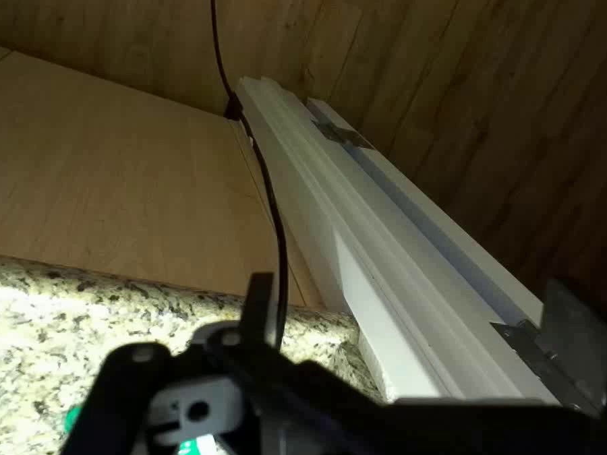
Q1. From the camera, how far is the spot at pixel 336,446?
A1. Somewhere near 7.9 centimetres.

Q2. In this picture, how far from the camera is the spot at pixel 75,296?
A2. I'd say 37.8 centimetres.

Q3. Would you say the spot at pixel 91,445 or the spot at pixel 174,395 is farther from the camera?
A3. That's the spot at pixel 174,395.

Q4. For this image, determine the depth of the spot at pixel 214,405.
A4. Depth: 11.5 centimetres.

